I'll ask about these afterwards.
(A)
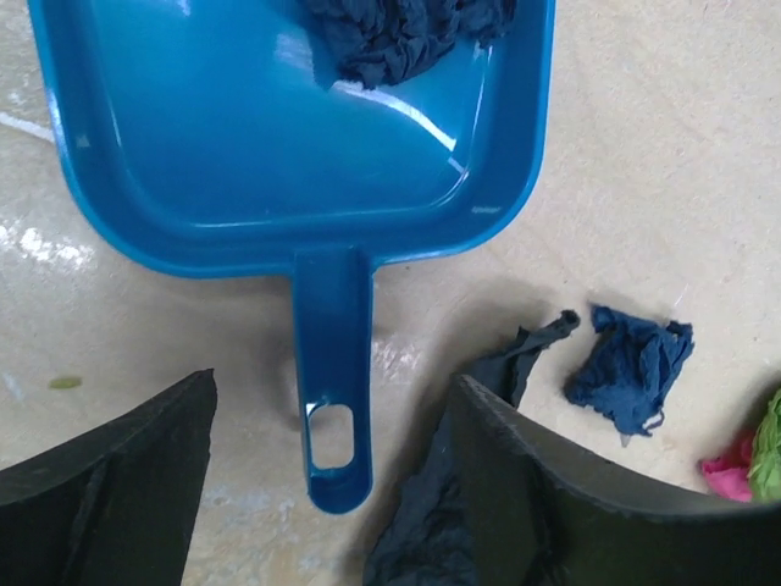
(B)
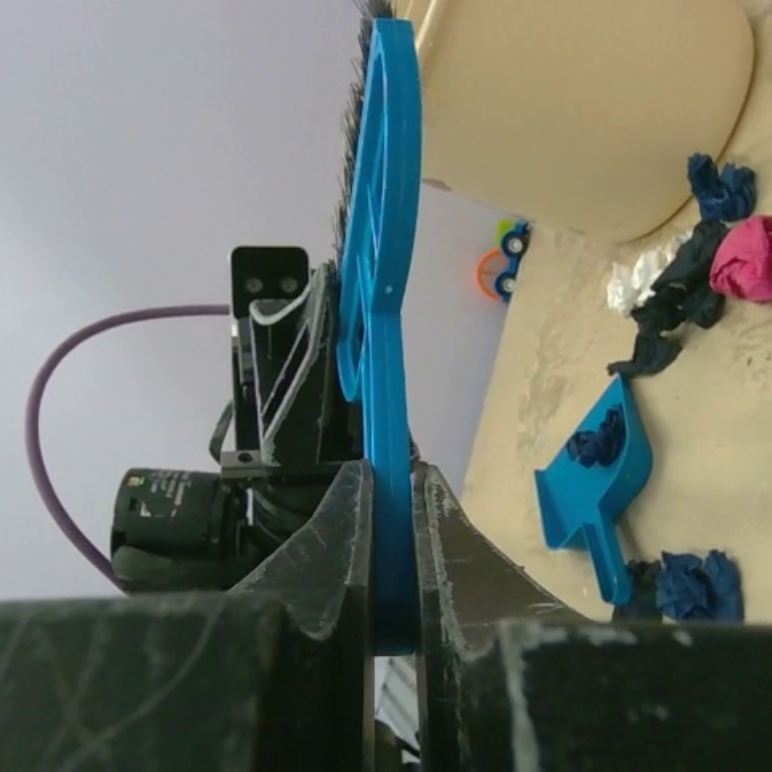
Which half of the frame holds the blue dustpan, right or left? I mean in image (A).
Left.
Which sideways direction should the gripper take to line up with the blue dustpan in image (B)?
Right.
